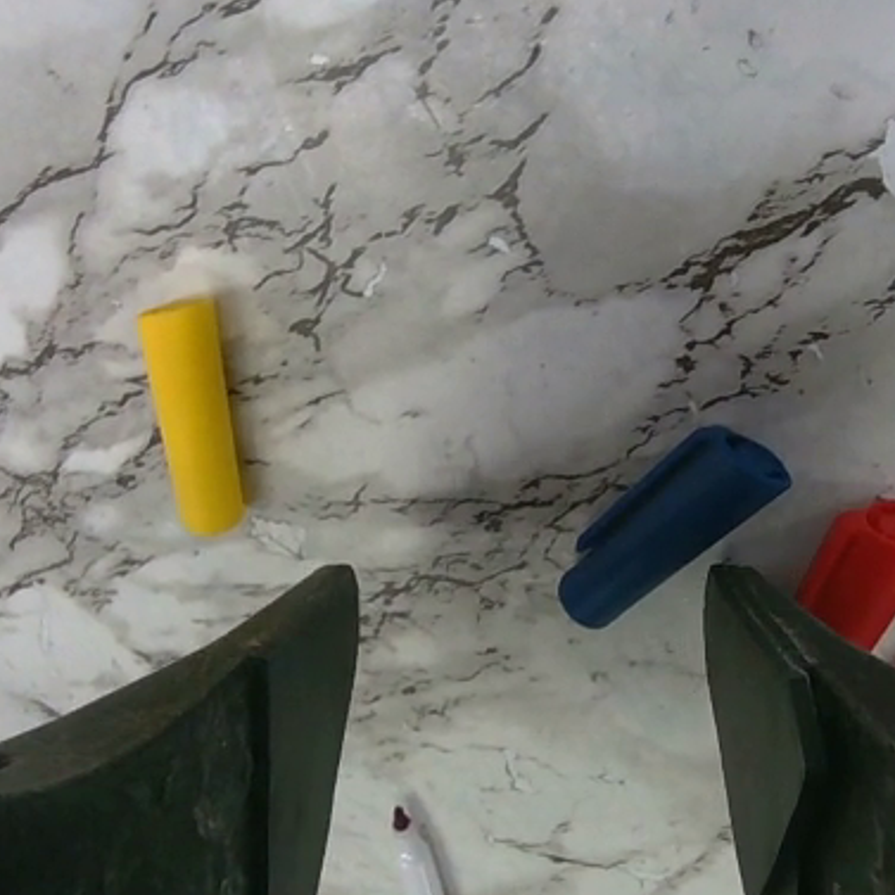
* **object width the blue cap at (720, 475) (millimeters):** 14
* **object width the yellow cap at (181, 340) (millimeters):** 11
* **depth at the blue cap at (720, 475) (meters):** 0.133
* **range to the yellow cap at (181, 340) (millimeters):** 146
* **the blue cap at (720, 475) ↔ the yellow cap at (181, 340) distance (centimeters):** 8.6
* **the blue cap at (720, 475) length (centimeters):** 4.0
